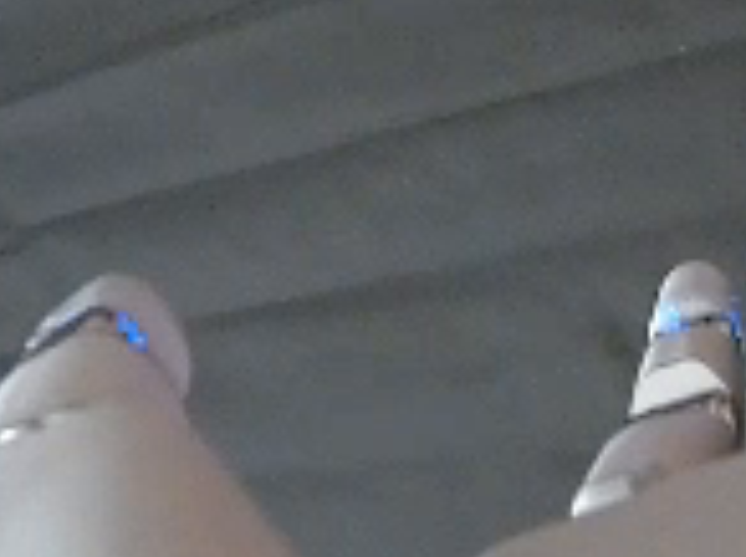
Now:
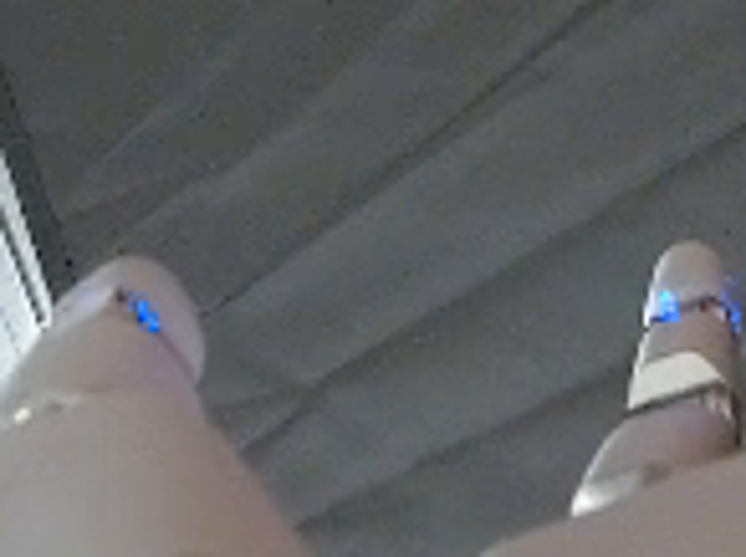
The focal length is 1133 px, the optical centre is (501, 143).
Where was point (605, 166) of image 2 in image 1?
[370, 100]
